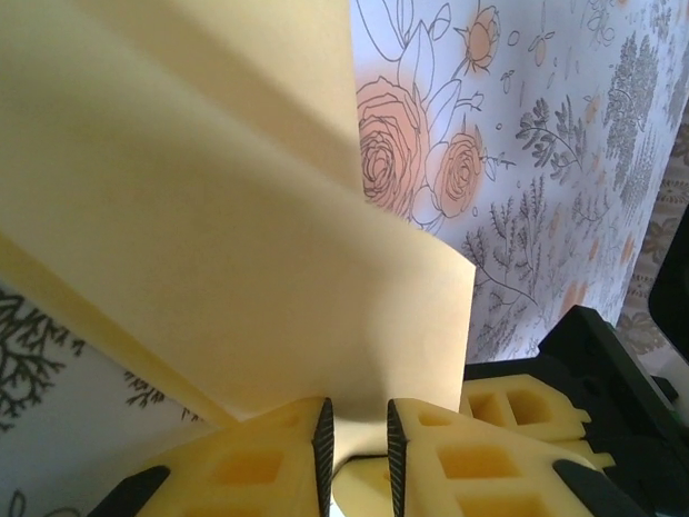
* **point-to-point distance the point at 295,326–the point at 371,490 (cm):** 4.8
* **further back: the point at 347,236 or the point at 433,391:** point at 433,391
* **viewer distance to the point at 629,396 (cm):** 12.0
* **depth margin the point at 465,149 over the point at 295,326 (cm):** 5.0
